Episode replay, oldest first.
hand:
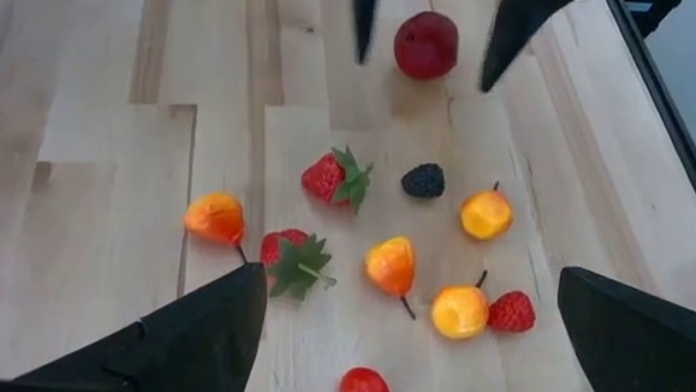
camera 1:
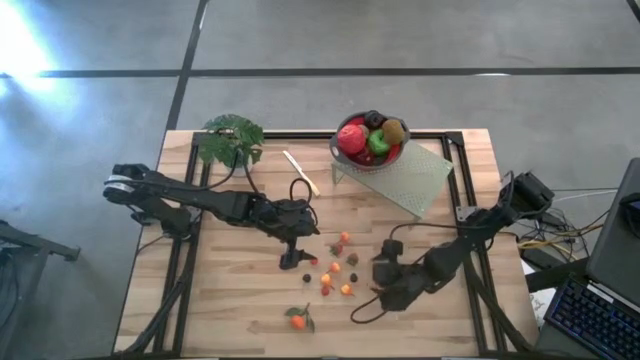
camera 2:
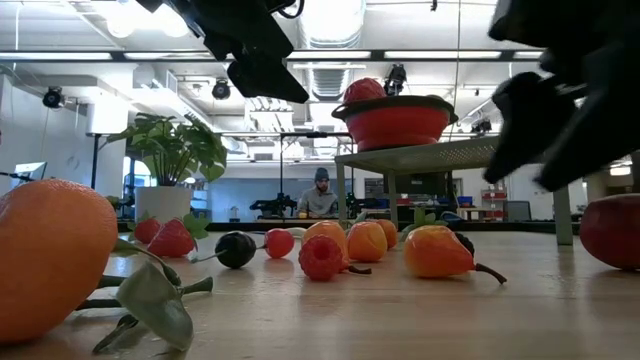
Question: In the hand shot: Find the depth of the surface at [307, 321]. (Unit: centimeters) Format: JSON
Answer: {"result_cm": 25.3}

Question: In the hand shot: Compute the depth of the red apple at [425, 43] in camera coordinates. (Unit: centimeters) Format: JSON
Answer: {"result_cm": 31.1}

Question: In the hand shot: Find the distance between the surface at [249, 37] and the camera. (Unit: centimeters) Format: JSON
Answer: {"result_cm": 34.2}

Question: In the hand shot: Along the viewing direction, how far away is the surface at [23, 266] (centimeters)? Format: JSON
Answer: {"result_cm": 24.8}

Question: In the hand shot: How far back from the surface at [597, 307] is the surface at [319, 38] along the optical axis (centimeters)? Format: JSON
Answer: {"result_cm": 26.3}

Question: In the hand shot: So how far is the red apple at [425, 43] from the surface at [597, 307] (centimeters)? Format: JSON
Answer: {"result_cm": 25.6}

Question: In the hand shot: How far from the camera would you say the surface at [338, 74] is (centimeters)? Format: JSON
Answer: {"result_cm": 33.7}

